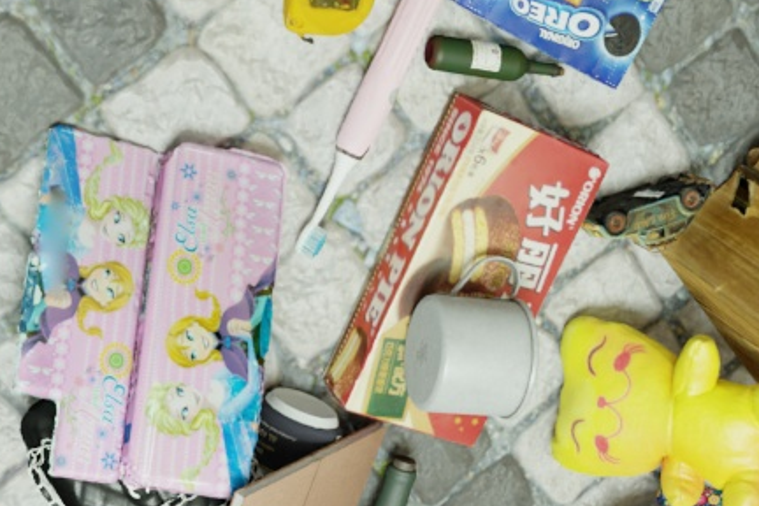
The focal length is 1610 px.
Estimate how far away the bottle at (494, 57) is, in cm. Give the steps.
Edge pixels: (424, 51), (564, 70)
Real size ≈ 9.9 cm
Apparent size = √((564 − 424)² + (70 − 51)²) = 141 px
Distance from the camera = focal length × real size / apparent size = 1610 × 9.9 / 141 = 113.0 cm
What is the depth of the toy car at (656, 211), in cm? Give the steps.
Edge pixels: (584, 228), (714, 189)
Real size ≈ 10.1 cm
Apparent size = √((714 − 584)² + (228 − 189)²) = 136 px
Distance from the camera = focal length × real size / apparent size = 1610 × 10.1 / 136 = 119.6 cm
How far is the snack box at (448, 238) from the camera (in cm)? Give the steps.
Edge pixels: (531, 126), (390, 423)
Real size ≈ 23.6 cm
Apparent size = √((531 − 390)² + (423 − 126)²) = 329 px
Distance from the camera = focal length × real size / apparent size = 1610 × 23.6 / 329 = 115.5 cm
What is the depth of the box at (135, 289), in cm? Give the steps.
Edge pixels: (180, 143), (135, 489)
Real size ≈ 22.5 cm
Apparent size = √((180 − 135)² + (489 − 143)²) = 349 px
Distance from the camera = focal length × real size / apparent size = 1610 × 22.5 / 349 = 103.8 cm
